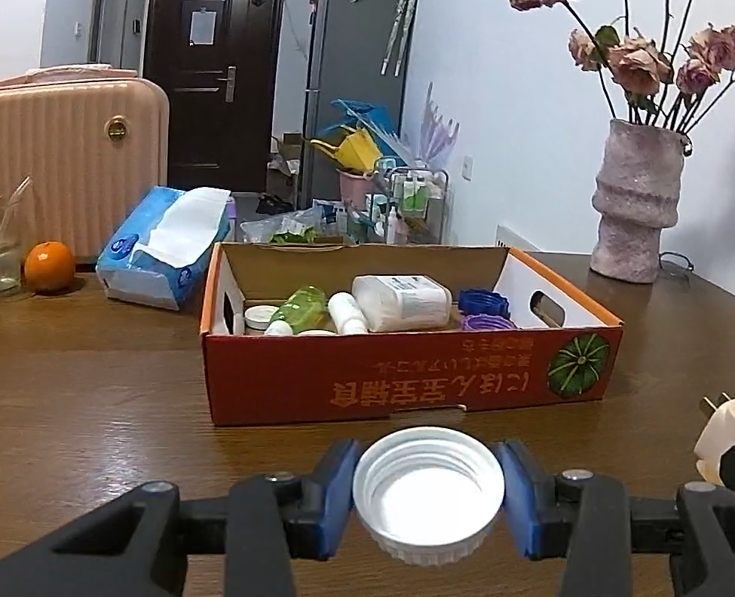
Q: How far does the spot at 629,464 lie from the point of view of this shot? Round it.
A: Roughly 14 inches.
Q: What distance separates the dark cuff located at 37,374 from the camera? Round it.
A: Can't see any dark cuff.
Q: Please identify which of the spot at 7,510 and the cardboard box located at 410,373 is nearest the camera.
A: The spot at 7,510.
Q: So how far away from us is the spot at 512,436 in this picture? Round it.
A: Roughly 16 inches.
